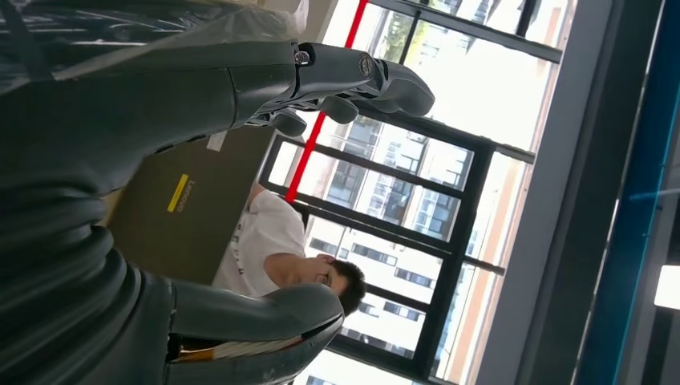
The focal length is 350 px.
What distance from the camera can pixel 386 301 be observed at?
282.8 cm

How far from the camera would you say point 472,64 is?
9.391ft

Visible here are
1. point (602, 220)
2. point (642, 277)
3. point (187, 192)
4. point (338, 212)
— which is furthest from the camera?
point (338, 212)

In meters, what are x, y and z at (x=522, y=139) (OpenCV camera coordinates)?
(1.464, -0.444, 2.776)

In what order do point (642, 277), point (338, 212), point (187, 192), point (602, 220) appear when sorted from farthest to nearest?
point (338, 212) > point (602, 220) > point (642, 277) > point (187, 192)

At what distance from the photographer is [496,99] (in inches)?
111.02

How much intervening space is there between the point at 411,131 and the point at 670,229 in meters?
1.811

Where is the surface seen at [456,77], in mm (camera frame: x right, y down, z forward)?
(968, -979, 2877)

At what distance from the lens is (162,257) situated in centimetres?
54.5

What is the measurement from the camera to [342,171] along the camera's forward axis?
2980 millimetres

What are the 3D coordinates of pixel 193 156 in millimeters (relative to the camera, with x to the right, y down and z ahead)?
(-244, -65, 578)

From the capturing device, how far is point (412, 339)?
2.774 m

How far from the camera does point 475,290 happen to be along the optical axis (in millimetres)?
2756

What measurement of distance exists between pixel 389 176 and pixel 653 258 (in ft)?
5.822

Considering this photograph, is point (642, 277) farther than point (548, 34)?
No

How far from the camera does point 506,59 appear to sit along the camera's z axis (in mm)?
2821

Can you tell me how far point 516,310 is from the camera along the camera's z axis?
230.6 centimetres

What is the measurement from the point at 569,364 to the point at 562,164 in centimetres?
125.8

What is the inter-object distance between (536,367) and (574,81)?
190.2 centimetres

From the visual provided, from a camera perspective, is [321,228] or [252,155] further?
[321,228]

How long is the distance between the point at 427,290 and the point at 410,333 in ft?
1.191

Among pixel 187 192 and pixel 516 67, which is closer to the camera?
pixel 187 192

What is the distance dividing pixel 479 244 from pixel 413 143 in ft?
3.201
